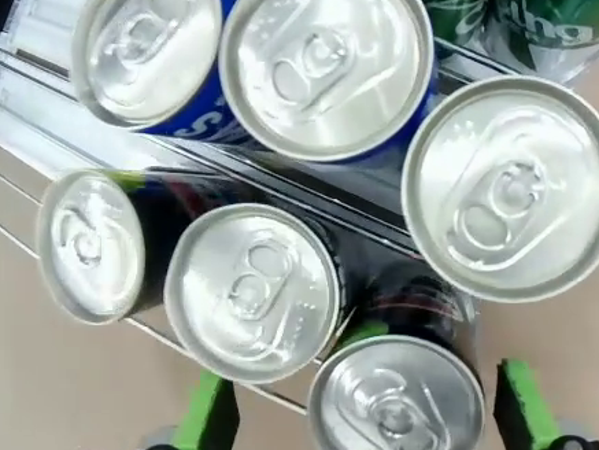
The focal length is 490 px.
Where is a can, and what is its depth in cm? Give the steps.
Location: (524, 216)
Edges: (513, 77), (513, 301)
Size in pixels = 301 - 77 = 224 px
True size: about 5.1 cm
Distance from the camera = focal length * true size / size in pixels = 490 * 5.1 / 224 = 11.2 cm
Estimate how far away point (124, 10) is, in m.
0.12
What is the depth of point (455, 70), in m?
0.23
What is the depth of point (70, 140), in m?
0.28
